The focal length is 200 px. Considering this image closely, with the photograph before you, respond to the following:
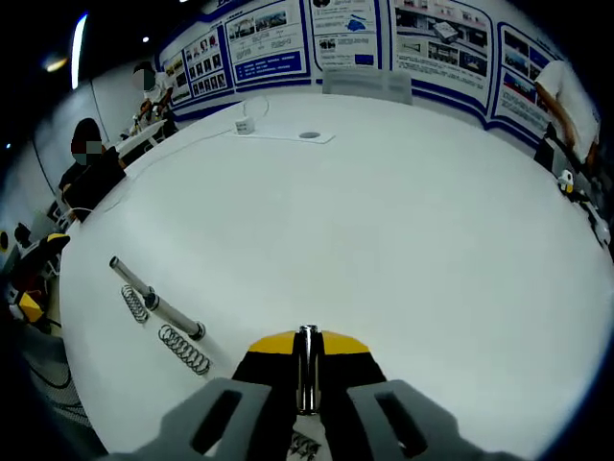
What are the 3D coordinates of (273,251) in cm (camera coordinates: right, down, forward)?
(-3.3, 1.2, 18.1)

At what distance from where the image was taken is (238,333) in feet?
0.432

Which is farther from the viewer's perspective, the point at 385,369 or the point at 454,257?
the point at 454,257

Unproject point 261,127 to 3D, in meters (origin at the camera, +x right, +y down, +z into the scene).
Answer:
(-0.123, -0.279, 0.443)

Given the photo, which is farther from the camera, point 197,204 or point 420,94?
point 420,94

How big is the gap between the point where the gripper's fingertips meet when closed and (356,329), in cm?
2.8

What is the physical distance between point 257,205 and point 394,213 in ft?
0.507

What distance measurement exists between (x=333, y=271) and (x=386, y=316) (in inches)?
2.22

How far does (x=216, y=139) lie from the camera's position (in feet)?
1.416

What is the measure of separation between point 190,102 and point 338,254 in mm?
4135

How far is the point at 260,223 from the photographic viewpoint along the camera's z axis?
0.207 metres

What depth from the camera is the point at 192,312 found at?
0.143 m

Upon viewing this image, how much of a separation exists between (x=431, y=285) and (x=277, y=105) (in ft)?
2.555

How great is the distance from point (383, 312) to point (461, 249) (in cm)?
11.3

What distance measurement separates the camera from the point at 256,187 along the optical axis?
254mm

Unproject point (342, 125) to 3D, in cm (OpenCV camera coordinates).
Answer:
(7.2, -25.7, 40.6)

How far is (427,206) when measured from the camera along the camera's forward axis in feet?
0.679

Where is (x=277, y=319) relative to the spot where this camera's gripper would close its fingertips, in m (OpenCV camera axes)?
(-0.028, -0.002, 0.013)

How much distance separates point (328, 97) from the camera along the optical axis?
698mm

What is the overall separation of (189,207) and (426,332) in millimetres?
302

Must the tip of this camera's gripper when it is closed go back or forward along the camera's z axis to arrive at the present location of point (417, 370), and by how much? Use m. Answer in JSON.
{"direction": "back", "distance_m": 0.023}

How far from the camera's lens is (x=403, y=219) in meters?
0.196

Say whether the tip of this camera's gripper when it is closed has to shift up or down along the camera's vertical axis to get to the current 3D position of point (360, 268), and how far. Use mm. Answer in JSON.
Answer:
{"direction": "up", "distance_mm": 37}

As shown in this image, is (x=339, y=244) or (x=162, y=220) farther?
(x=162, y=220)

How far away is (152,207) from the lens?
260 mm

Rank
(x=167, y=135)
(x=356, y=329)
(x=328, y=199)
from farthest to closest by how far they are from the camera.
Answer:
(x=167, y=135) > (x=328, y=199) > (x=356, y=329)

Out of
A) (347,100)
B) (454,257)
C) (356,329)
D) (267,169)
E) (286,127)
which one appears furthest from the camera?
(347,100)
